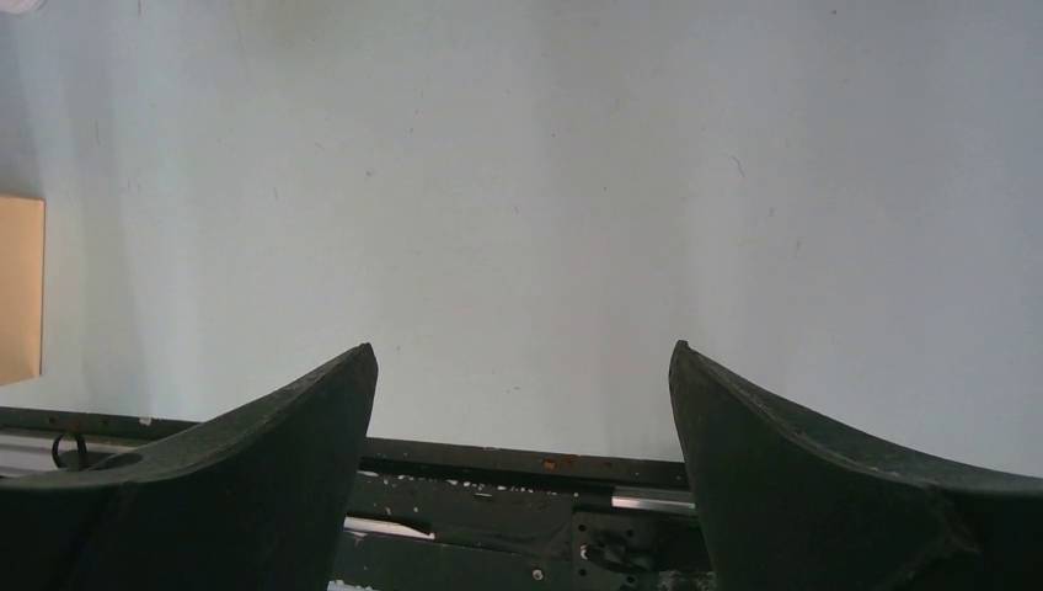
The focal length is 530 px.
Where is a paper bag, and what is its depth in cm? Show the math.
Position in the image: (20, 209)
Opposite edges: (22, 198), (22, 379)
Apparent span = 379 - 198 = 181 px
True span ~ 20.9 cm
Distance = focal length * true span / apparent span = 530 * 20.9 / 181 = 61.2 cm
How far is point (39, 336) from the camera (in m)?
0.620
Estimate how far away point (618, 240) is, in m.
0.429
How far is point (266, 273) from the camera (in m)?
0.525
